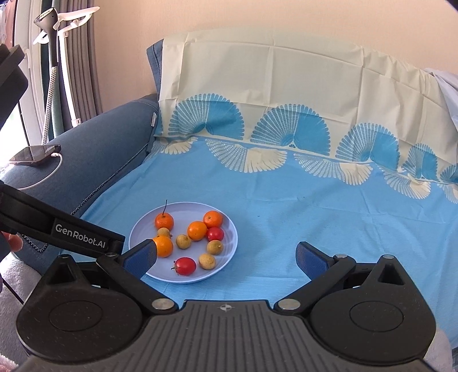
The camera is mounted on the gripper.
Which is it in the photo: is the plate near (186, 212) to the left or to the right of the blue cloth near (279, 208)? left
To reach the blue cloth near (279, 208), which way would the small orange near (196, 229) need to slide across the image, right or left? right
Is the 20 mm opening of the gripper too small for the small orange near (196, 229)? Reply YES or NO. YES
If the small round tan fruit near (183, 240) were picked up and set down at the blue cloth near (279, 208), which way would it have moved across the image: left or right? right
